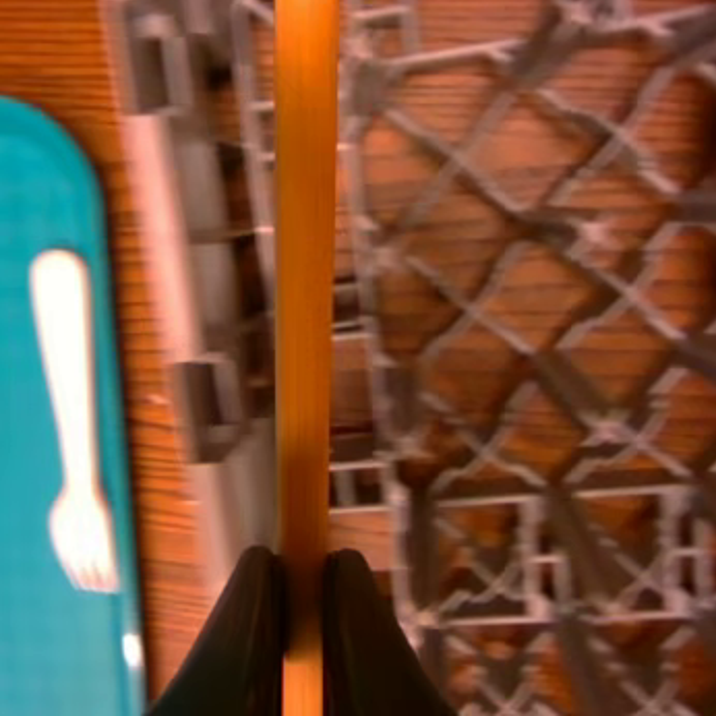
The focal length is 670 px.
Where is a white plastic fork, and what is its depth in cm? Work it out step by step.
Position in the image: (61, 274)
Edges: (54, 250), (87, 588)
Size in the image = √((87 − 54)² + (588 − 250)²) = 340 px
Real size ≈ 15.6 cm
Depth = focal length × real size ÷ size in the image = 670 × 15.6 ÷ 340 = 30.7 cm
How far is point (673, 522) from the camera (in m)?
0.26
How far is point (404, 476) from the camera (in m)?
0.27
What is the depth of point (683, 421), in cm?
25.5
